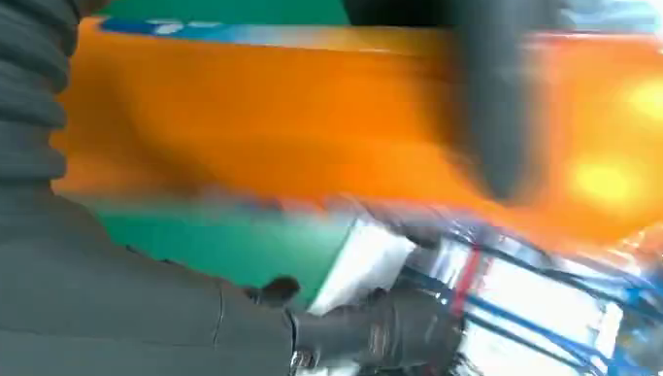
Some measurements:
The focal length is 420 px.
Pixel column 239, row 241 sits 50.7 cm from the camera.
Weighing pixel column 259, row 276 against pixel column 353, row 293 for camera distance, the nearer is pixel column 259, row 276.
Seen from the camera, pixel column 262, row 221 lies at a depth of 53.6 cm.
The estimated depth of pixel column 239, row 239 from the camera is 50.5 cm.
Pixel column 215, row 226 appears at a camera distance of 46.1 cm.
